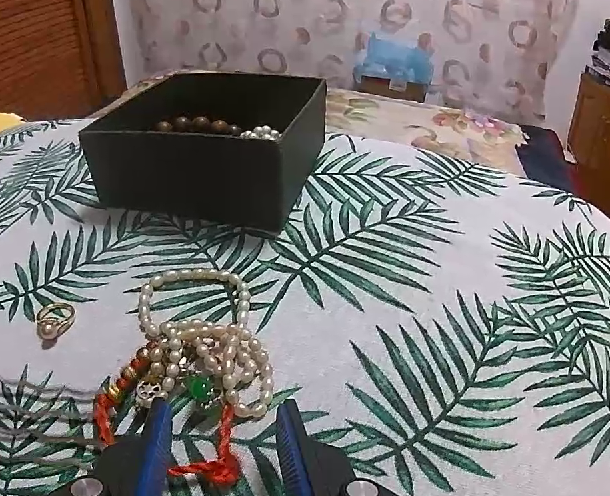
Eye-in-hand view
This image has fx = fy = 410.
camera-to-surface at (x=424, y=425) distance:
6 inches
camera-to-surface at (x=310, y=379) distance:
6 inches
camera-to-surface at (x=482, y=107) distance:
74 inches
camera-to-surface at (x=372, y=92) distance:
69 inches
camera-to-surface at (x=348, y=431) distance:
6 inches
